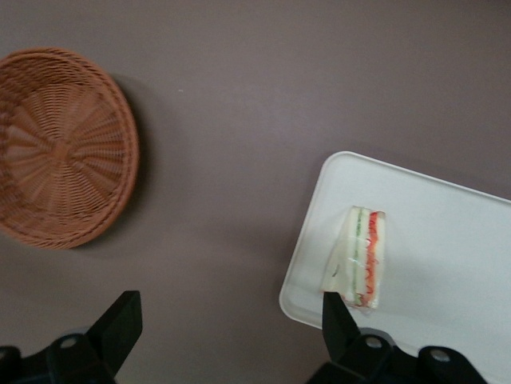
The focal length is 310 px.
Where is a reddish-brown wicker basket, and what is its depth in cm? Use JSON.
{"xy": [60, 148], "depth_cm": 49.2}
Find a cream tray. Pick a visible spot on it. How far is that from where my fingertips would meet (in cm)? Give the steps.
Where the fingertips would meet: at (234, 295), depth ≈ 16.3 cm
Cream tray: at (455, 241), depth ≈ 43.7 cm
Forward = object depth - fingertip depth = 43.7 - 16.3 = 27.4 cm
Right of the fingertips ≈ 29.3 cm
Down from the fingertips ≈ 1.2 cm
Straight-line distance = √(forward² + right² + down²) = √(27.4² + 29.3² + 1.2²) = 40.1 cm
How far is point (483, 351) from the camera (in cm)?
44.4
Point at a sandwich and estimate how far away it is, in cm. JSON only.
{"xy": [359, 258], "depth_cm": 38.9}
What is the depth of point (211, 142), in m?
0.470
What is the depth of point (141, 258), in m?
0.501
